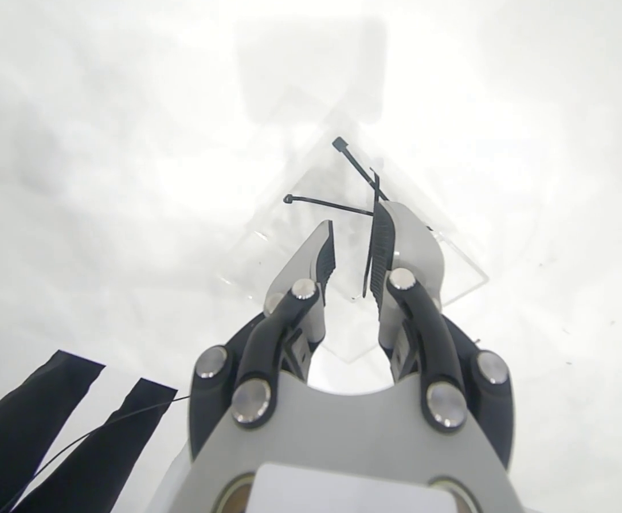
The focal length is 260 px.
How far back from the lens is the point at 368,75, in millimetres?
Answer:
102 millimetres
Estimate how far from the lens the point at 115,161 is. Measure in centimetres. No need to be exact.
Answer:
16 centimetres
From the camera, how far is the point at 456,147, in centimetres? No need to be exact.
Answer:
11 centimetres
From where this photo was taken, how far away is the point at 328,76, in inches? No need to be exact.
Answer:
4 inches
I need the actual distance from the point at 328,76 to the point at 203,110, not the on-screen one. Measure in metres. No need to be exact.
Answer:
0.07 metres
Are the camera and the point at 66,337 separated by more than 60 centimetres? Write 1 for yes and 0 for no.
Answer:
0
